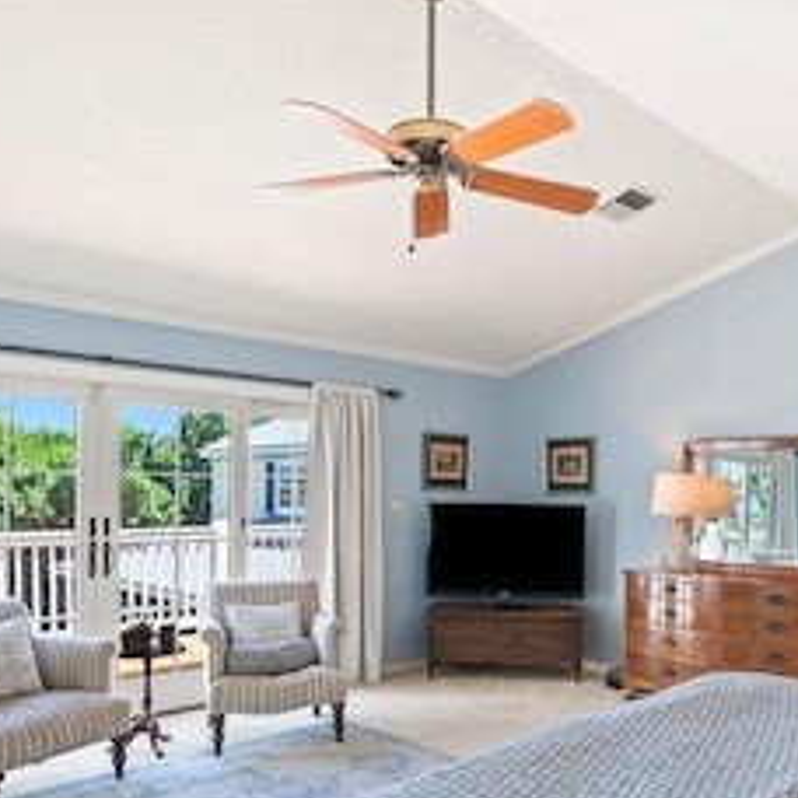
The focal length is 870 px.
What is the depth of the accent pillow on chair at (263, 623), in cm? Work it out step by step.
Edge pixels: (225, 625), (301, 622)
Real span ≈ 38.4 cm
Span in pixels = √((301 - 225)² + (625 - 622)²) = 76 px
Depth = focal length · real span / span in pixels = 870 · 38.4 / 76 = 439.6 cm
